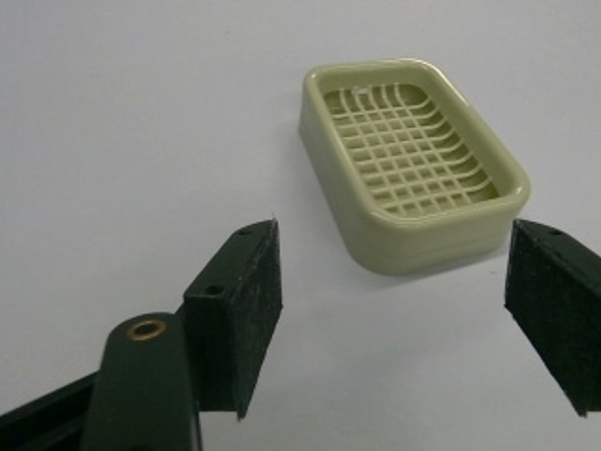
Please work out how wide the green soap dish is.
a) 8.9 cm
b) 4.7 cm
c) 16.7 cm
a) 8.9 cm
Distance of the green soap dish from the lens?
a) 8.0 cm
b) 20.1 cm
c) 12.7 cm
b) 20.1 cm
